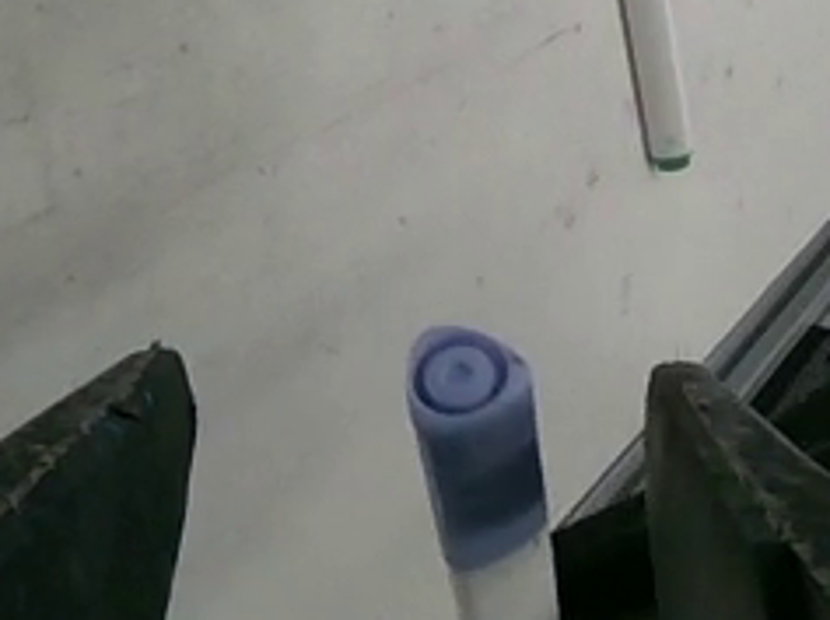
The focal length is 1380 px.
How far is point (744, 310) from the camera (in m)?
0.543
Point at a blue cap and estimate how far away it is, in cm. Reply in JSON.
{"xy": [467, 380], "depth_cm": 13.8}
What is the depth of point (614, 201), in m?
0.427
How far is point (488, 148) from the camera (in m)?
0.356
